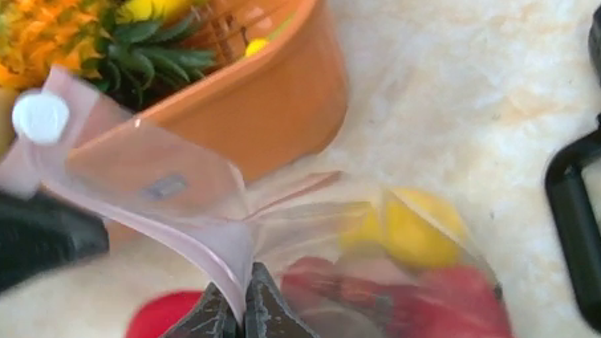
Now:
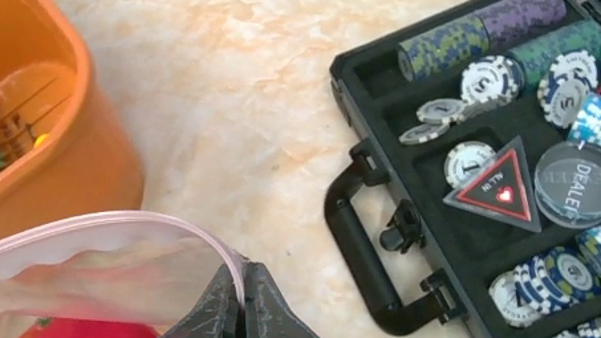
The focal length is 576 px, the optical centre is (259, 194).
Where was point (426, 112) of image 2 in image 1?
out of view
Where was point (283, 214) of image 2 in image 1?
[494, 170]
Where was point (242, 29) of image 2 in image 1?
out of view
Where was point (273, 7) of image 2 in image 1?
out of view
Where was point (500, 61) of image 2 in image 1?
out of view
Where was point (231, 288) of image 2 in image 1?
on the gripper
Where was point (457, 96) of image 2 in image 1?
out of view
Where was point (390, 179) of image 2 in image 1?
out of view
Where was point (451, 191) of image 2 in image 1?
out of view
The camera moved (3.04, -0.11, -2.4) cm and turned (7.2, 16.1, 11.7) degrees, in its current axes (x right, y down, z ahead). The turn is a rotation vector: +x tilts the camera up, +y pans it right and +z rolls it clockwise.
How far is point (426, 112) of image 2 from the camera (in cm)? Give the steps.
In image 1: out of view, so can't triangulate
Estimated depth ~ 46.7 cm
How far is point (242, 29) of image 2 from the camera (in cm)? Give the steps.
In image 1: out of view, so can't triangulate
Estimated depth ~ 60.9 cm
